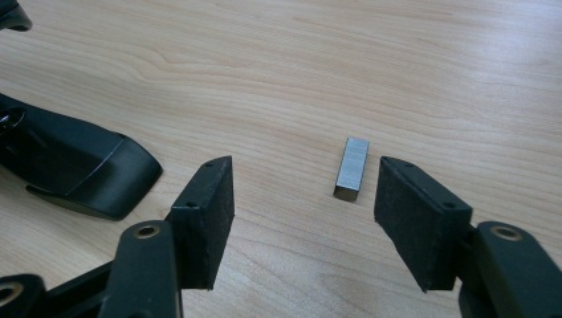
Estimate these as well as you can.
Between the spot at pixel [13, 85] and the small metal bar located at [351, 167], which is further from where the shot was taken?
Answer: spot at pixel [13, 85]
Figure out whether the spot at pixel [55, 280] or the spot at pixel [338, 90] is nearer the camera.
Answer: spot at pixel [55, 280]
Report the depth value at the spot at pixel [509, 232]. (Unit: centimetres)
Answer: 6.5
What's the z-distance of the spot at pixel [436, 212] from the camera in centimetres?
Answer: 6.9
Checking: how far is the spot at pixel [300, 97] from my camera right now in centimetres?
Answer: 20.9
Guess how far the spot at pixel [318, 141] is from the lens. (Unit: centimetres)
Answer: 18.3
